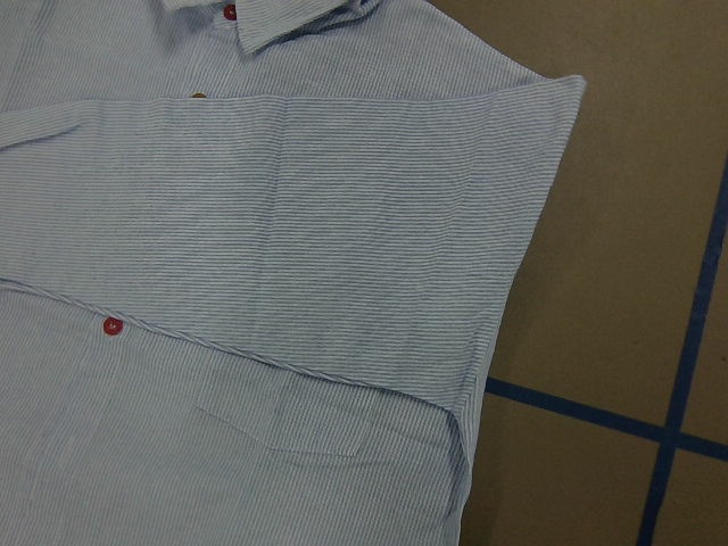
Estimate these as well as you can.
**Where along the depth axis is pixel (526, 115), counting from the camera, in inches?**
13.4 in

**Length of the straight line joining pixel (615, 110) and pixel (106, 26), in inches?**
14.6 in

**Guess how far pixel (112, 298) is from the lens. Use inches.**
14.1 in

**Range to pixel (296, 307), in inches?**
13.7 in

